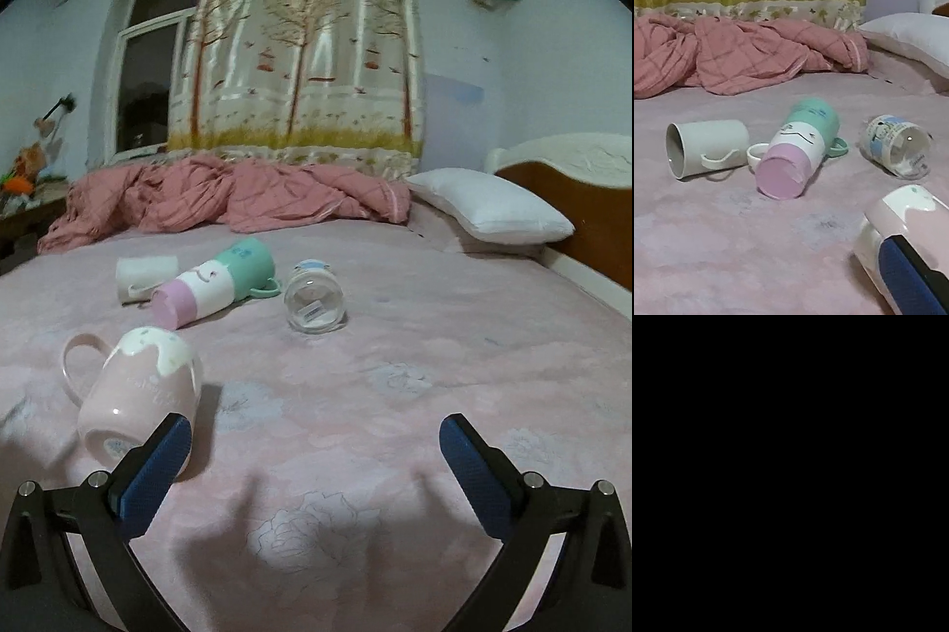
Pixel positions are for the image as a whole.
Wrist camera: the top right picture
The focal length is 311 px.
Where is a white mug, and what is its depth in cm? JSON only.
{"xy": [705, 147], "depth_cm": 43.0}
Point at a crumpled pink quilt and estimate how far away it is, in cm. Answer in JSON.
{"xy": [667, 62], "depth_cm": 102.9}
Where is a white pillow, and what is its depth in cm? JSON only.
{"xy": [939, 44], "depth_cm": 84.0}
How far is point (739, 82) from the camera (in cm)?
104.5
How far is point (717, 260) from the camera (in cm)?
27.4
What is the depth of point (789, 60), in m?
1.159
